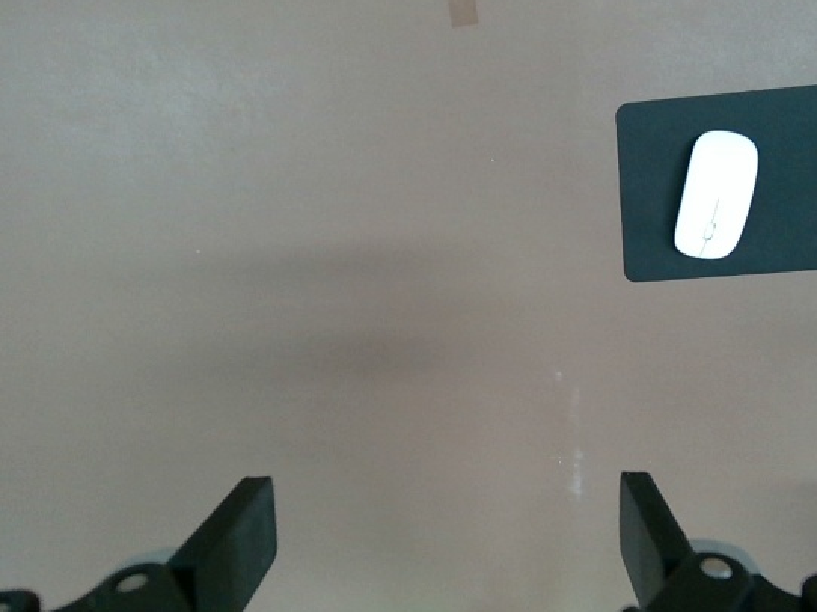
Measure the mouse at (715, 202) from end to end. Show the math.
Physical span ≈ 11.1 cm
Endpoints: (704, 258), (731, 131)
Span in the image = √((731 − 704)² + (258 − 131)²) = 130 px
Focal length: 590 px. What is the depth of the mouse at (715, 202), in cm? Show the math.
Depth = focal length × physical span ÷ span in the image = 590 × 11.1 ÷ 130 = 50.4 cm
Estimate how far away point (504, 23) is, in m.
0.51
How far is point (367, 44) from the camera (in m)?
0.52
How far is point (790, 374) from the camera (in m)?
0.55
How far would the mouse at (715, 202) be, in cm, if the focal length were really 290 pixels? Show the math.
Depth = focal length × physical span ÷ span in the image = 290 × 11.1 ÷ 130 = 24.8 cm
